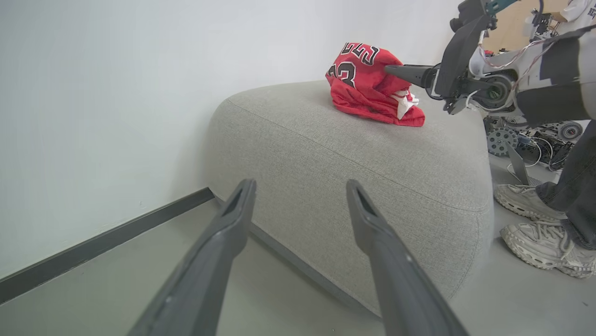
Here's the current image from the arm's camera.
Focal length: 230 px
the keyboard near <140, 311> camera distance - Not found
